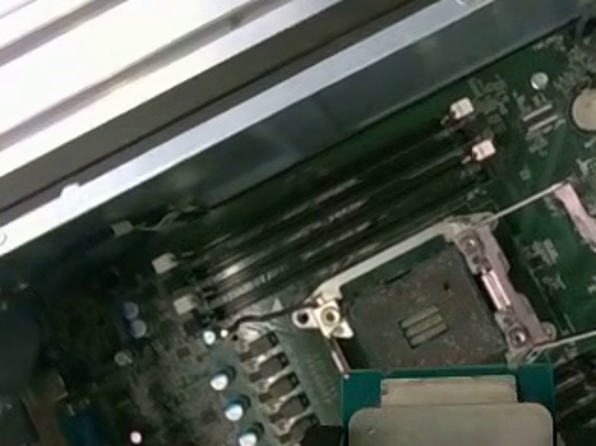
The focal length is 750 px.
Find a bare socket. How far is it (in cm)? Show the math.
Location: (420, 317)
Edges: (351, 358), (484, 292)
Size in the image = √((484 - 351)² + (358 - 292)²) = 148 px
Actual size ≈ 6.6 cm
Distance = focal length × actual size / size in the image = 750 × 6.6 / 148 = 33.4 cm
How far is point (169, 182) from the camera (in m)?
0.274
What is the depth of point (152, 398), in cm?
33.5
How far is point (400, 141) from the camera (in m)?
0.340
